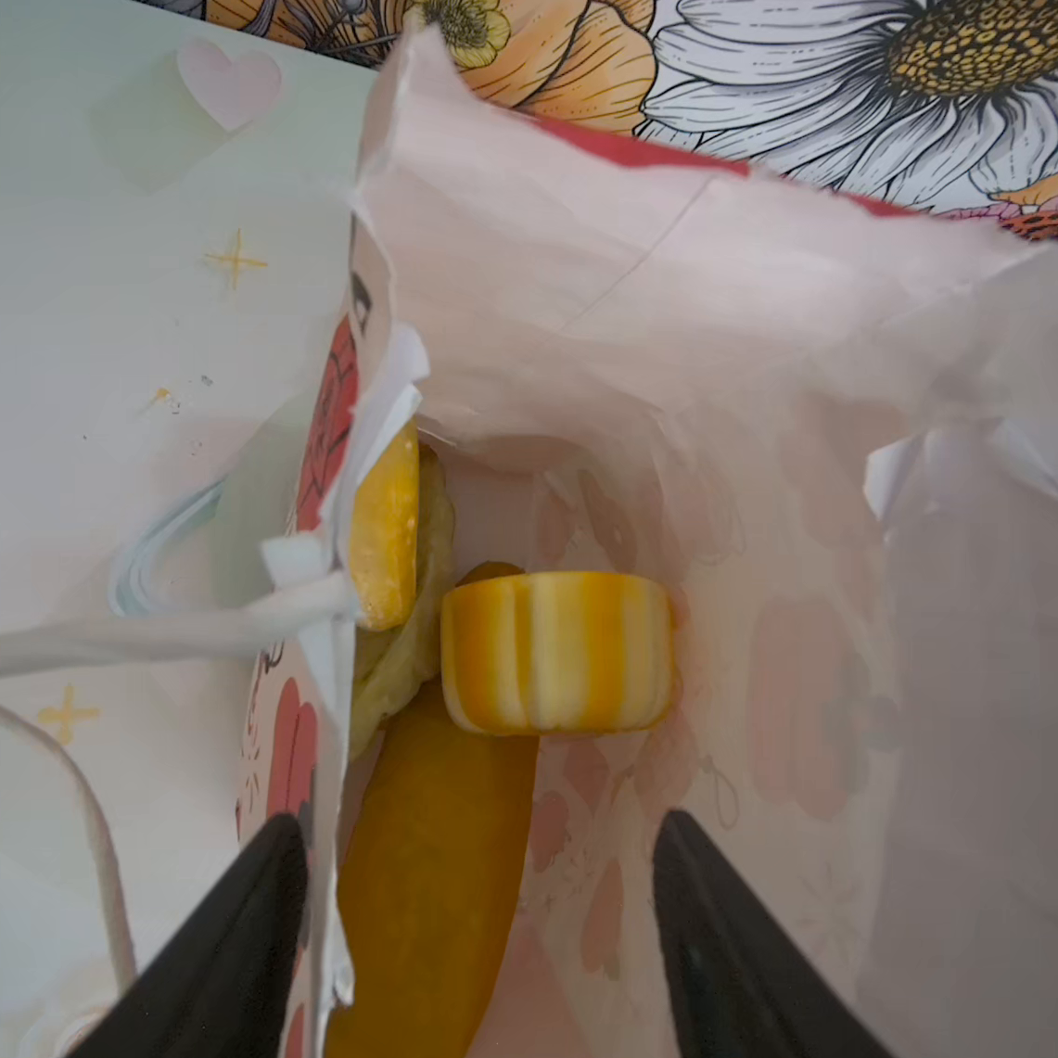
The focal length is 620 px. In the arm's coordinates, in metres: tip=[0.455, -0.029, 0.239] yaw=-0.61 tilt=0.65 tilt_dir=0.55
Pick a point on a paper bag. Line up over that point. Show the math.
Paper bag: at (663, 297)
Spot straight below the gripper: (351, 663)
Gap right in the picture ≈ 0.037 m
Gap up in the picture ≈ 0.090 m
Picture right, in the arm's axes = (cos(yaw), sin(yaw)) = (cos(-0.61), sin(-0.61)) = (0.820, -0.573)
Picture up, in the arm's axes = (-sin(yaw), cos(yaw)) = (0.573, 0.820)
Move = gap right * picture right + gap up * picture up = 0.037 * (0.820, -0.573) + 0.090 * (0.573, 0.820) = (0.082, 0.053) m
Target = tip + move = (0.455, -0.029) + (0.082, 0.053) = (0.537, 0.024) m
Length of the move = sqrt(0.082^2 + 0.053^2) = 0.098 m
Already lined up (within 0.02 m)? 0.098 >= 0.02, so no
